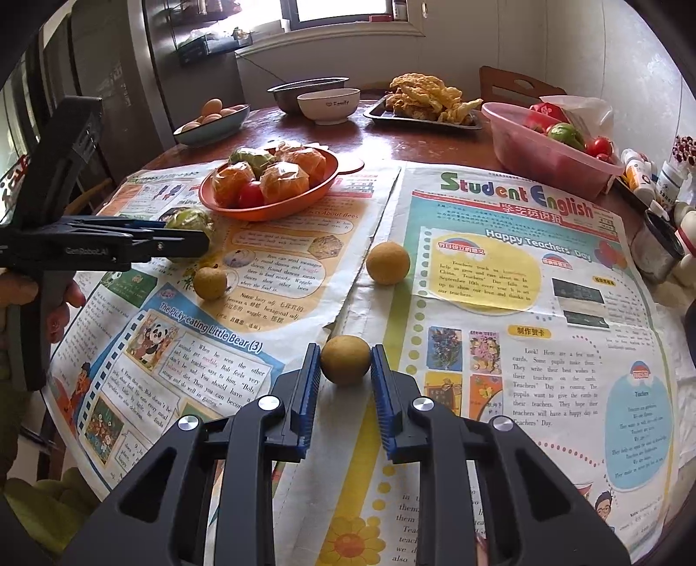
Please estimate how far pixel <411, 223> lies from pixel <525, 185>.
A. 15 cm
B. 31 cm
A. 15 cm
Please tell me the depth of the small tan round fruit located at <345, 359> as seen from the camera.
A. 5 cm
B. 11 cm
B. 11 cm
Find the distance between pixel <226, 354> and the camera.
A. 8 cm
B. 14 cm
B. 14 cm
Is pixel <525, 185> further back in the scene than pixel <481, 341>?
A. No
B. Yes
B. Yes
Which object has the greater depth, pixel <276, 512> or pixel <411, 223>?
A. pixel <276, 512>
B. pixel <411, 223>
B. pixel <411, 223>
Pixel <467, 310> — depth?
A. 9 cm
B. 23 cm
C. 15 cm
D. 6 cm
C. 15 cm
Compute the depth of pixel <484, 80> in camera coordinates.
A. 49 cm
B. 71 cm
B. 71 cm
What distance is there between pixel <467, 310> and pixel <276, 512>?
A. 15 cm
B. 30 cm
A. 15 cm
